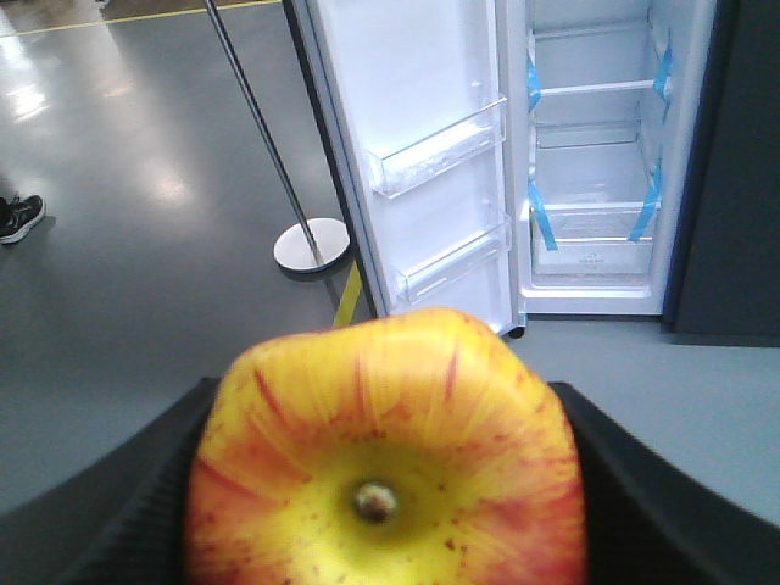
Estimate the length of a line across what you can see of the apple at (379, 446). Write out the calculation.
Actual span ≈ 5.8 cm
Edge pixels: (199, 446), (574, 446)
Apparent span = 574 - 199 = 375 px
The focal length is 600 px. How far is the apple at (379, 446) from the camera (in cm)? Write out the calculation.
Depth = focal length · actual span / apparent span = 600 · 5.8 / 375 = 9.3 cm
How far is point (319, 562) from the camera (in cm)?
8.7
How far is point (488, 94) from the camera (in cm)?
110.4
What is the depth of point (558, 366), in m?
1.55
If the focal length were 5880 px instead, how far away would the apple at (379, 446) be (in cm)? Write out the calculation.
Depth = focal length · actual span / apparent span = 5880 · 5.8 / 375 = 90.9 cm
